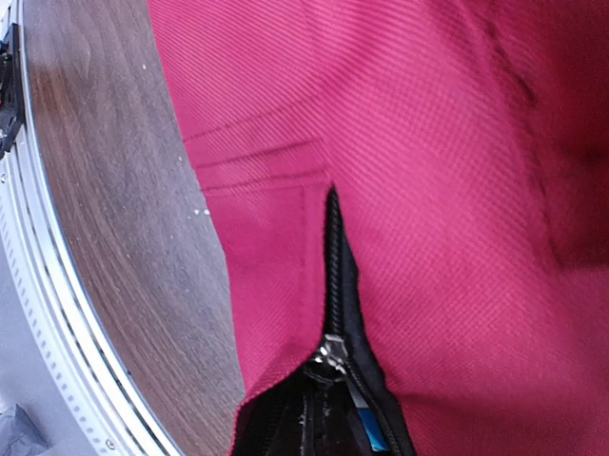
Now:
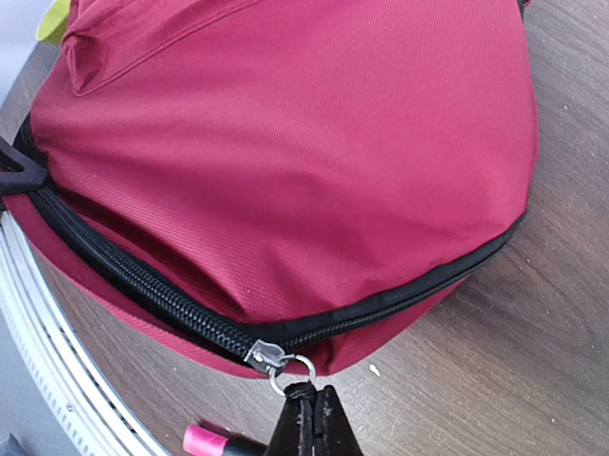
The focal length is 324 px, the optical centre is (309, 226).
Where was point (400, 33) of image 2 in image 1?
out of view
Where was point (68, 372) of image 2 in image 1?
[111, 408]
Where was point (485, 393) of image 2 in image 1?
out of view
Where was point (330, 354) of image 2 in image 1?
moved
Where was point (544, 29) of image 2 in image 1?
out of view
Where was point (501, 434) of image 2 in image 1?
out of view
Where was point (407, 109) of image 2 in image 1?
out of view
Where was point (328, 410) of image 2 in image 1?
on the gripper
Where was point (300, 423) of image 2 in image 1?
on the gripper
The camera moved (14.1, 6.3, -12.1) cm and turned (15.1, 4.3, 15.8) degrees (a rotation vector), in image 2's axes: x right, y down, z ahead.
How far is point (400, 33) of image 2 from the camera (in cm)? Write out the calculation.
Same point in image 1: out of view, so can't triangulate
Estimated depth ≈ 12.3 cm
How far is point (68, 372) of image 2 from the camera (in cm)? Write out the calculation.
Same point in image 1: (111, 408)
Lens distortion: too large to triangulate
Estimated depth ≈ 25.0 cm
